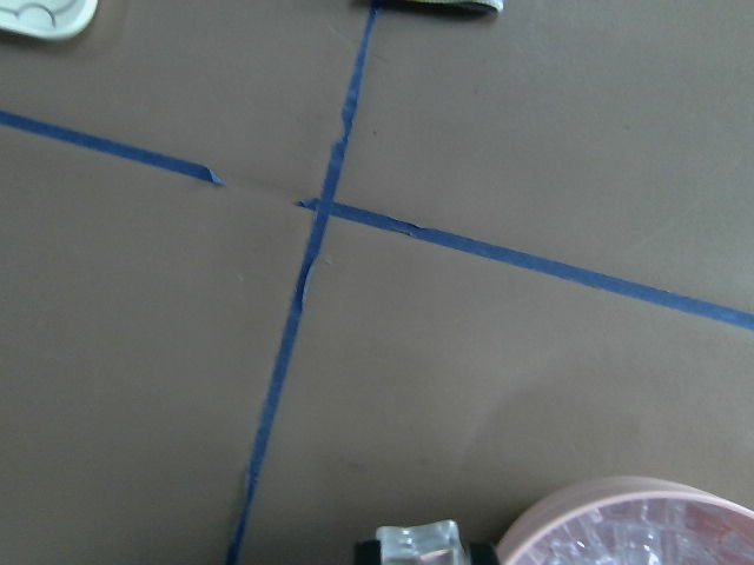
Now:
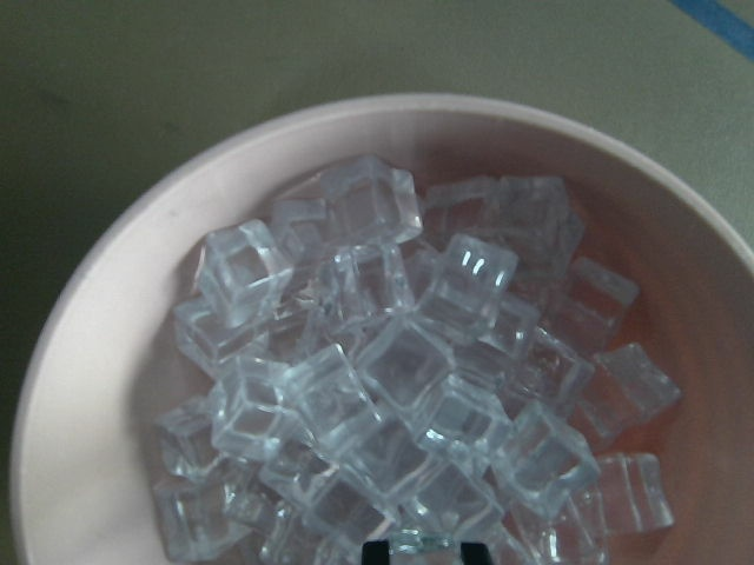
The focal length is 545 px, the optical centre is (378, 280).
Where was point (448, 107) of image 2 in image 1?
[614, 503]
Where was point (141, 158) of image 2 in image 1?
[410, 483]
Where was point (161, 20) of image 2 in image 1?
[400, 407]
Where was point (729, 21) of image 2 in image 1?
[719, 312]
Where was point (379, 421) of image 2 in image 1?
out of view
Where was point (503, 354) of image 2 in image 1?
out of view
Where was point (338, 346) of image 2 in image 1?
out of view
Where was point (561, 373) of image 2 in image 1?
out of view
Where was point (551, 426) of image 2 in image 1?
out of view
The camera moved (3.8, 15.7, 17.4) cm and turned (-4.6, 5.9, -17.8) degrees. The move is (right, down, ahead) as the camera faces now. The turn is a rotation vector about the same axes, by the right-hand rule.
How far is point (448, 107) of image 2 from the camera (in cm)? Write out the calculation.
In image 1: (614, 503)
Lens distortion: small
Corrected for the turn = (614, 503) rotated by (4.6, -5.9, 17.8) degrees = (478, 497)
Parallax in y = 497 - 107 = 390 px
Pixels from centre = 497 - 280 = 217 px
Depth = (focal length × move down - pixels from centre × move ahead) / parallax = (545 × 15.7 - 217 × 17.4) / 390 = (8556.5 - 3775.8) / 390 = 4780.7 / 390 = 12.3 cm
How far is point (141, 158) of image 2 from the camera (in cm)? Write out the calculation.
In image 1: (410, 483)
Lens distortion: small
Corrected for the turn = (410, 483) rotated by (4.6, -5.9, 17.8) degrees = (299, 428)
Parallax in y = 428 - 158 = 270 px
Pixels from centre = 428 - 280 = 148 px
Depth = (focal length × move down - pixels from centre × move ahead) / parallax = (545 × 15.7 - 148 × 17.4) / 270 = (8556.5 - 2575.2) / 270 = 5981.3 / 270 = 22.2 cm
